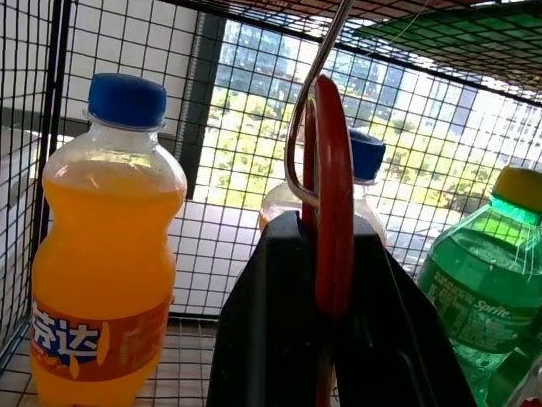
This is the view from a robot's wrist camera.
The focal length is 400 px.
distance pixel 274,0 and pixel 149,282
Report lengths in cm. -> 14.5 centimeters
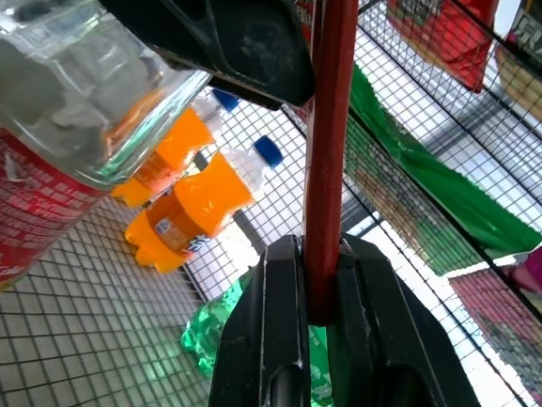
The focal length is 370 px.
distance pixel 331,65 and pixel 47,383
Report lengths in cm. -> 18.6 centimeters
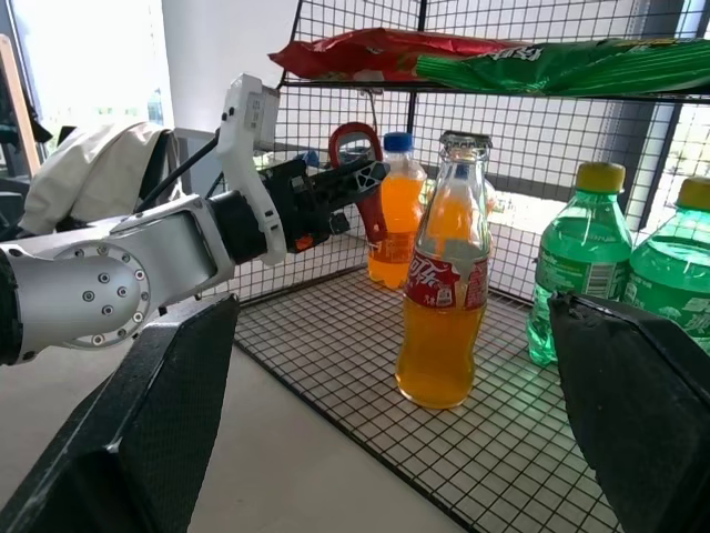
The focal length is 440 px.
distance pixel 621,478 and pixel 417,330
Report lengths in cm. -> 21.5 centimeters
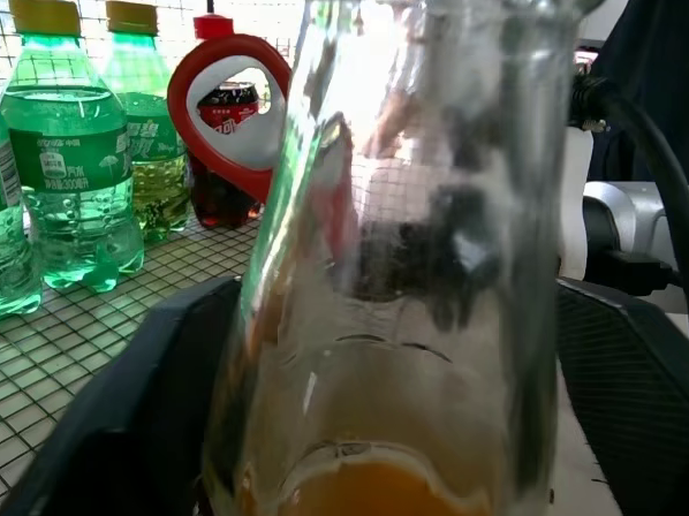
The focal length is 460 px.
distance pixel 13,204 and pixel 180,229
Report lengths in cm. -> 14.0 centimeters
